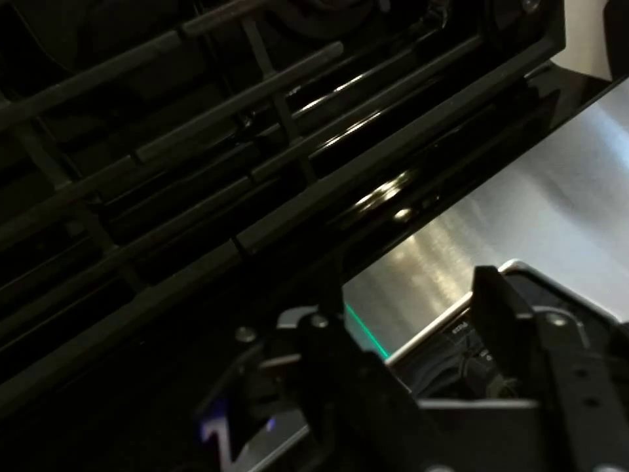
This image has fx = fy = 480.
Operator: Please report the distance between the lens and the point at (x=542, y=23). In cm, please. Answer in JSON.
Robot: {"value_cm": 42.3}
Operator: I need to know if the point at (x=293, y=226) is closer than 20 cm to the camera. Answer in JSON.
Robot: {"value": false}
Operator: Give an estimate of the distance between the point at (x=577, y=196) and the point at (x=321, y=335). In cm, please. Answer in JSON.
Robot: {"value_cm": 26.0}
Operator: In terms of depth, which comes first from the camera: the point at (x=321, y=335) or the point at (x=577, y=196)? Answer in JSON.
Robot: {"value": "point at (x=321, y=335)"}
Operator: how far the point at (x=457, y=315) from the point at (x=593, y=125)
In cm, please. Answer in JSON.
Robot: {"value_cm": 19.4}
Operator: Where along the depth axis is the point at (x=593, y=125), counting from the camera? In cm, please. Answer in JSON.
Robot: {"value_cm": 35.2}
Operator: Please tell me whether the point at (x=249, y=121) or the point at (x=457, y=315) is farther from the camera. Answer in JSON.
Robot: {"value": "point at (x=249, y=121)"}
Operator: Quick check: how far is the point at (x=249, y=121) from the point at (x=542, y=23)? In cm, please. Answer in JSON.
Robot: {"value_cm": 28.1}
